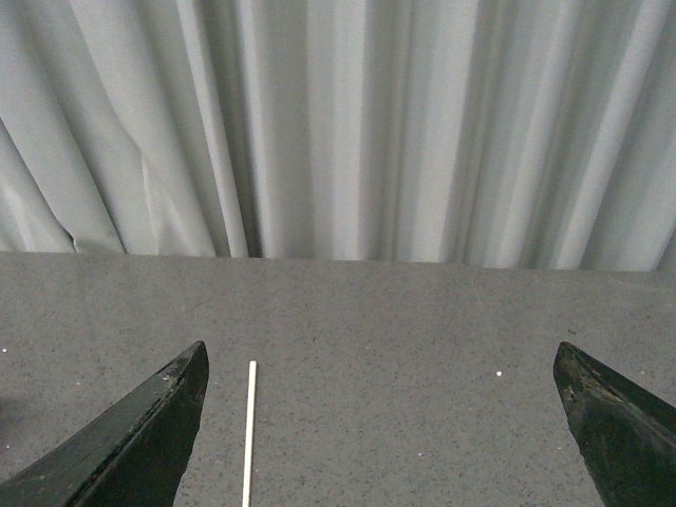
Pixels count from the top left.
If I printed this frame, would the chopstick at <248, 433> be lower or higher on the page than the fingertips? Lower
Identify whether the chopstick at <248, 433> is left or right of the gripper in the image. Left
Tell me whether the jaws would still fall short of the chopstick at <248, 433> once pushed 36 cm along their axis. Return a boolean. False
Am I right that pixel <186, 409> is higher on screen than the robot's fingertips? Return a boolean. False
